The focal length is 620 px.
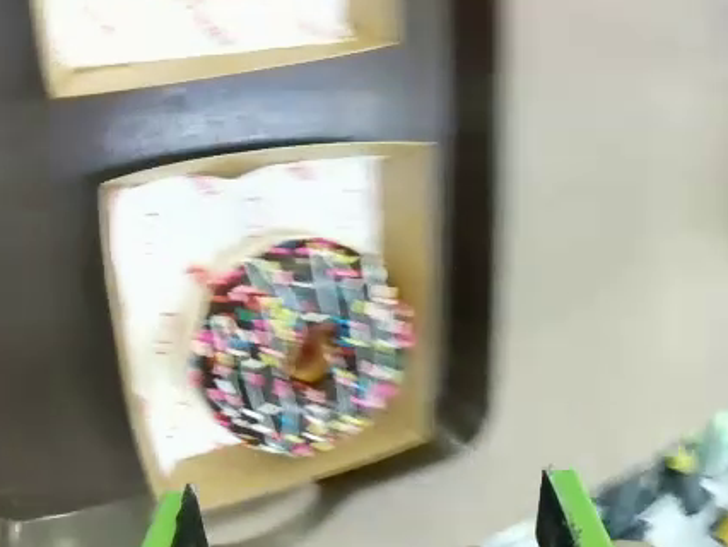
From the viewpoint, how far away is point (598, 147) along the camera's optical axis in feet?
1.138

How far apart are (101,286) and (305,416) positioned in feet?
0.334

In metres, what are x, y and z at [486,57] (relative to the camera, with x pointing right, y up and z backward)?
(0.056, 0.101, -0.272)

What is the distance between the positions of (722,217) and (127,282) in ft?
1.377

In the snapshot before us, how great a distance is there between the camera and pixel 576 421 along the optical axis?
0.403 metres

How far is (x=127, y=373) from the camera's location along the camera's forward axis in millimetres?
224

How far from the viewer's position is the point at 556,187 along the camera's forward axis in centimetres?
34.0

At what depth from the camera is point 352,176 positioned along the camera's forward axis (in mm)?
267

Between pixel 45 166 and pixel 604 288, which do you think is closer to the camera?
pixel 45 166

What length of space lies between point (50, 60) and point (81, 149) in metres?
0.049

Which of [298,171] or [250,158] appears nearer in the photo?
[250,158]

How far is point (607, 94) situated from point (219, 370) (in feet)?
0.880

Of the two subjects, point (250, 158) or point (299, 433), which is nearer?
point (250, 158)

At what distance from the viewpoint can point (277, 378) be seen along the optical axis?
9.61 inches

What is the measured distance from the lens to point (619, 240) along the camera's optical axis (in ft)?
1.226

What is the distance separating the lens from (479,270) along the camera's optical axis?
0.306 m

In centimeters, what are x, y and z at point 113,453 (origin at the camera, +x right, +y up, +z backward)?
(-11.7, -8.3, -26.4)

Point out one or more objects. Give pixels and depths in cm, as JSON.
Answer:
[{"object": "sprinkled donut", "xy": [303, 341], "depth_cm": 24.6}]
